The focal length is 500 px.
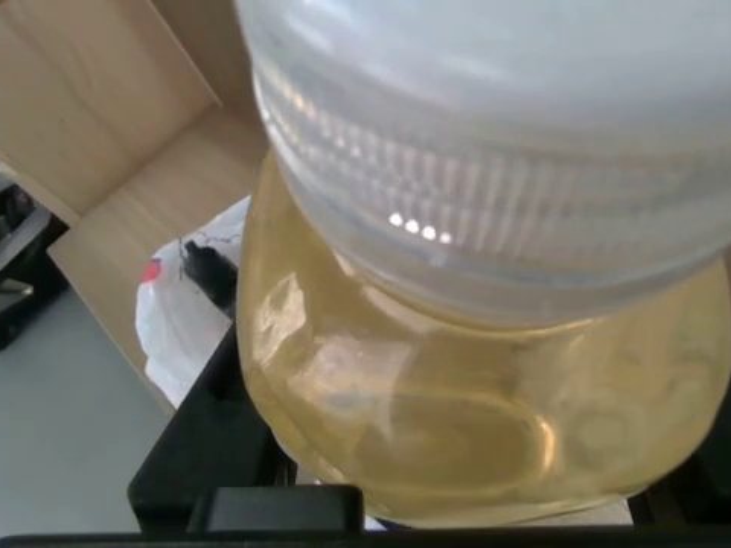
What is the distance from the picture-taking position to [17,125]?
0.659 meters

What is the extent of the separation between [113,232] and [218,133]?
8.74 inches

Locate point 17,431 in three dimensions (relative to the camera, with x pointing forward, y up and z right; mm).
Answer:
(1381, -423, -930)

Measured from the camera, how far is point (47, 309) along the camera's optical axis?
1643 mm

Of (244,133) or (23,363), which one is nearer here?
(244,133)

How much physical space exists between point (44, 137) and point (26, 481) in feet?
3.307

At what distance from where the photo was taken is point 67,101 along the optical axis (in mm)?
676

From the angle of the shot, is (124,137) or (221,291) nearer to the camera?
(221,291)

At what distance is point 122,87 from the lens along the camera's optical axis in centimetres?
70.4

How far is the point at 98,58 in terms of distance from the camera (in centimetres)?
67.1

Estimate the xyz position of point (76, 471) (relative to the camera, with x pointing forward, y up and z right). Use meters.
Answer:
(1.259, -0.486, -0.707)

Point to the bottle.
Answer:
(491,305)

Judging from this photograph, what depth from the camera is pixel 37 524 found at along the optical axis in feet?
3.932

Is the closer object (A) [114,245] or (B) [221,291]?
(B) [221,291]

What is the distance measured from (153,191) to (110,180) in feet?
0.204

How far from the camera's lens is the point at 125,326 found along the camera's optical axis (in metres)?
0.599

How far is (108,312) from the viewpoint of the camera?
0.623 meters

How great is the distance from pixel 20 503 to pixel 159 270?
1.191 m
